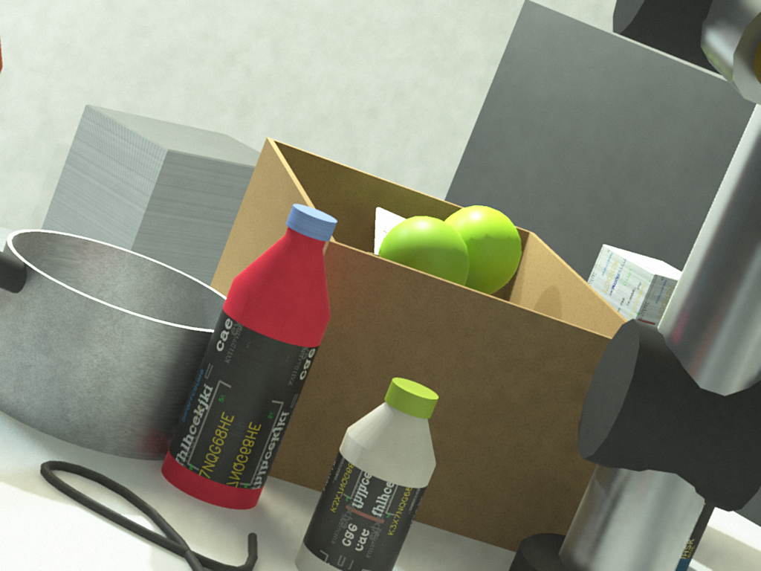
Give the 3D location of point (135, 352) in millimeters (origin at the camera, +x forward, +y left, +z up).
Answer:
(1153, 156, -43)

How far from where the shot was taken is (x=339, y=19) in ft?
15.852

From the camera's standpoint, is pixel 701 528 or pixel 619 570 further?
pixel 701 528

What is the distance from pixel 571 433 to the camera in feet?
4.210

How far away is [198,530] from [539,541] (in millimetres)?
251

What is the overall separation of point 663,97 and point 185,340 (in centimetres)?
73.6

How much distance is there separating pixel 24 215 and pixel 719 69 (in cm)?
377.0

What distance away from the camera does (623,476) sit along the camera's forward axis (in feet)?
3.835

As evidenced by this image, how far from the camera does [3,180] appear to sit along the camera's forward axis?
4.564 metres

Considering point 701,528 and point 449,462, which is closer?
point 449,462

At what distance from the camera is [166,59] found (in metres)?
4.647

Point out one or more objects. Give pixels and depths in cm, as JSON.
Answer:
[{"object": "pot", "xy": [98, 346], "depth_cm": 114.8}]

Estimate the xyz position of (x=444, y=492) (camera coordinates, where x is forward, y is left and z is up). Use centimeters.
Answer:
(127.8, -4.5, -14.6)

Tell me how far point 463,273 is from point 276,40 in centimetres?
339.9

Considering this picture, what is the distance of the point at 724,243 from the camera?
1.136 m

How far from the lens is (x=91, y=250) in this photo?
50.99 inches

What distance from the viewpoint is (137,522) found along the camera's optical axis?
42.37 inches

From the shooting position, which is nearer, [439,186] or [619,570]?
[619,570]
